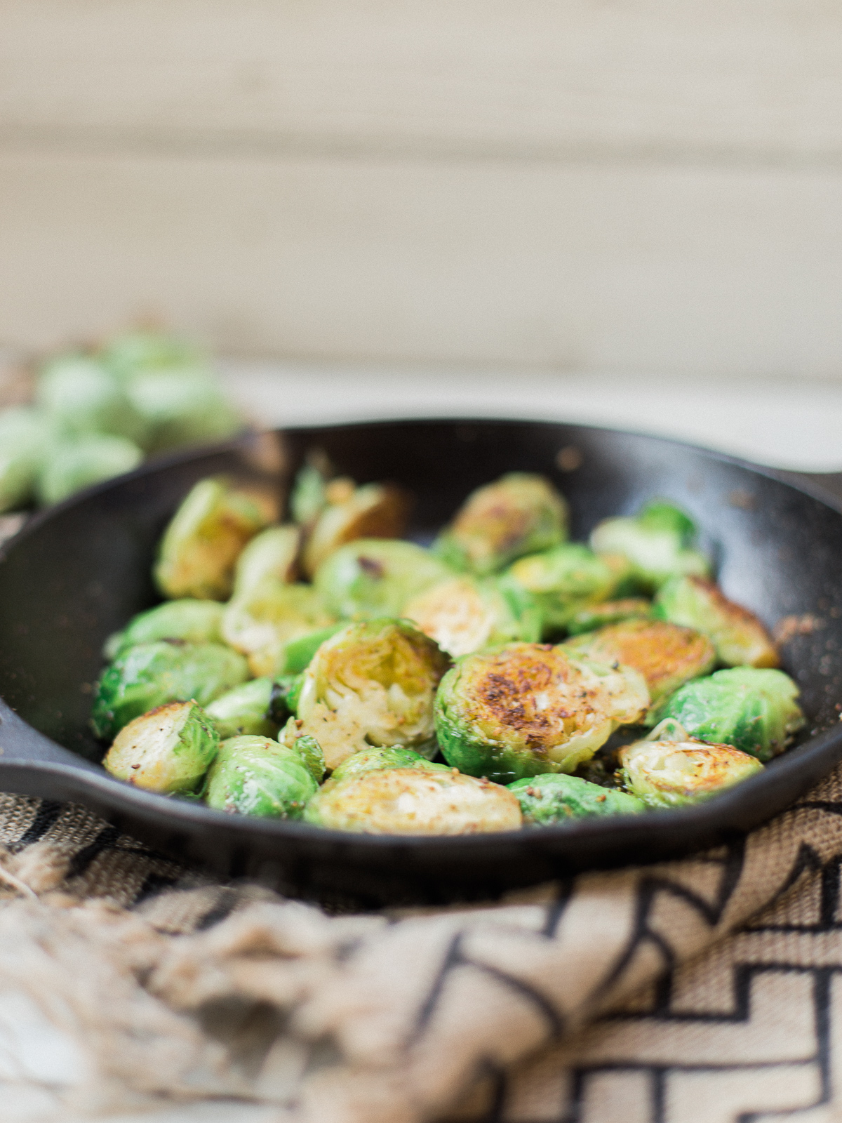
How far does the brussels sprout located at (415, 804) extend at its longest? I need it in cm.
4.1 cm
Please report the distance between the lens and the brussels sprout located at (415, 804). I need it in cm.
25.2 cm
